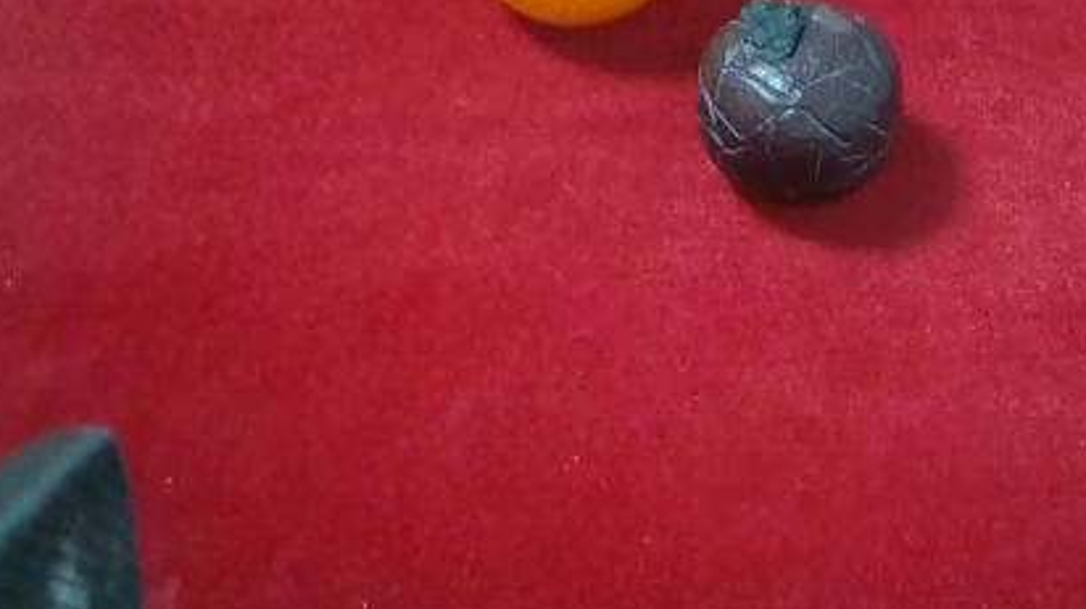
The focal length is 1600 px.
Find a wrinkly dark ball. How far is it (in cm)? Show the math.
Location: (800, 85)
Edges: (800, 1), (800, 201)
Span in the image = 201 − 1 = 200 px
Physical span ≈ 5.6 cm
Depth = focal length × physical span / span in the image = 1600 × 5.6 / 200 = 44.8 cm
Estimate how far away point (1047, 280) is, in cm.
46.0
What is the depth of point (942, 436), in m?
0.425
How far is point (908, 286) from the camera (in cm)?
45.5
